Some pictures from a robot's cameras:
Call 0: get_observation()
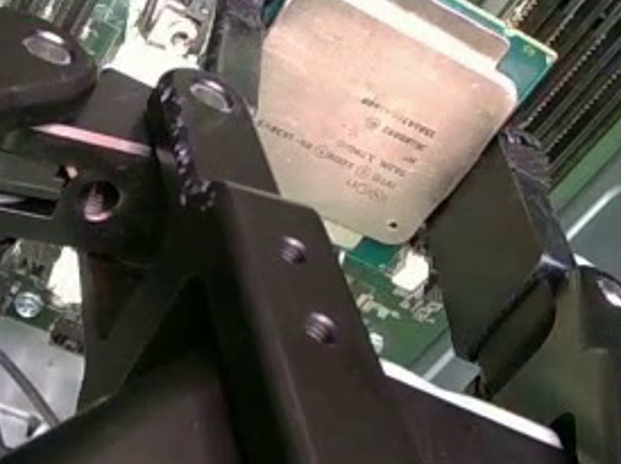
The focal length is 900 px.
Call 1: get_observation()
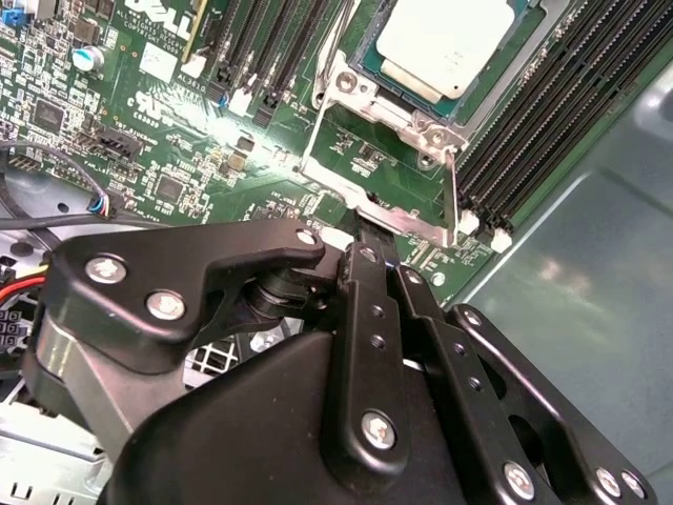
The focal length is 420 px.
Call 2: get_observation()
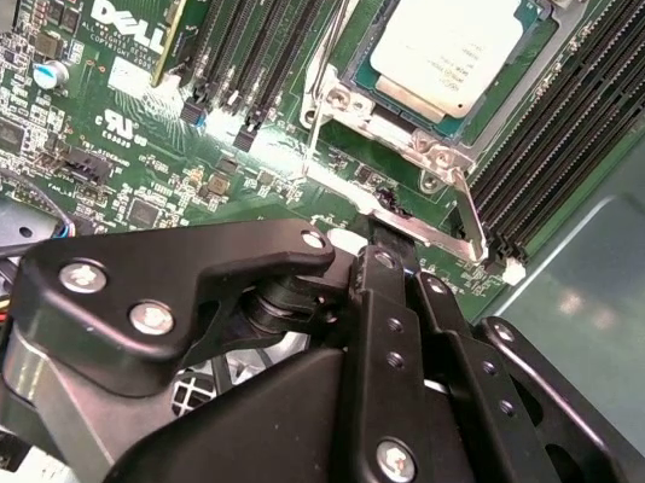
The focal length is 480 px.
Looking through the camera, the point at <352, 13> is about 16.8cm away.
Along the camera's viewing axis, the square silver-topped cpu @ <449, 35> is 16.4cm out.
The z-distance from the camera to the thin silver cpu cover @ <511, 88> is 17.8cm.
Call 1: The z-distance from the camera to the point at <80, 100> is 18.0cm.
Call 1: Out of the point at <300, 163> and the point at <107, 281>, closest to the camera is the point at <107, 281>.
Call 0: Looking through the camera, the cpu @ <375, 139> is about 14.7cm away.
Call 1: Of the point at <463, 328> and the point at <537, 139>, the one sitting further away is the point at <537, 139>.
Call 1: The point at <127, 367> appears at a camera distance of 6.7cm.
